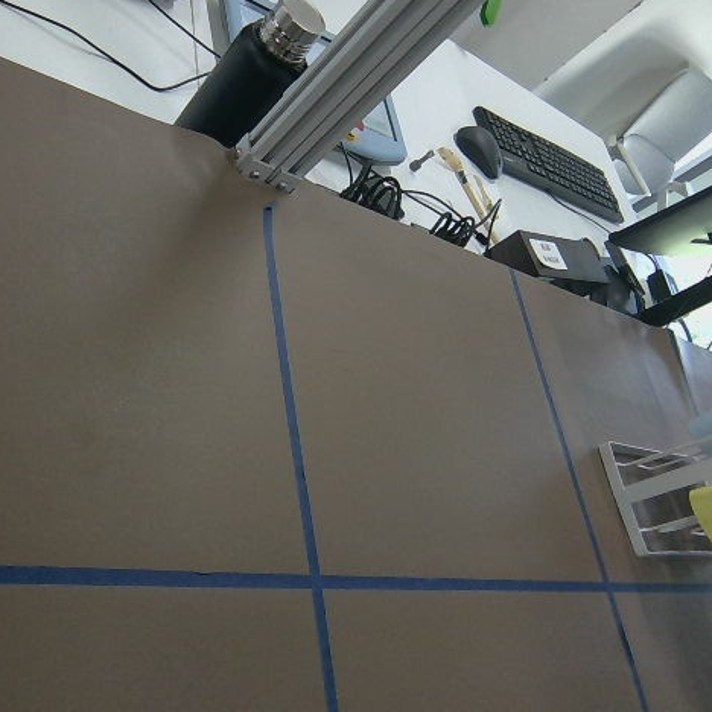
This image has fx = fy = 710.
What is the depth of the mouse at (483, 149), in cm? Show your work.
Real size ~ 9.6 cm
Endpoints: (462, 128), (501, 167)
Size in the image = sqrt((501 - 462)**2 + (167 - 128)**2) = 55 px
Depth = focal length * real size / size in the image = 710 * 9.6 / 55 = 123.9 cm
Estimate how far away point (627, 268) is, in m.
1.27
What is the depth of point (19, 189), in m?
0.52
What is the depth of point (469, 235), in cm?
96.4
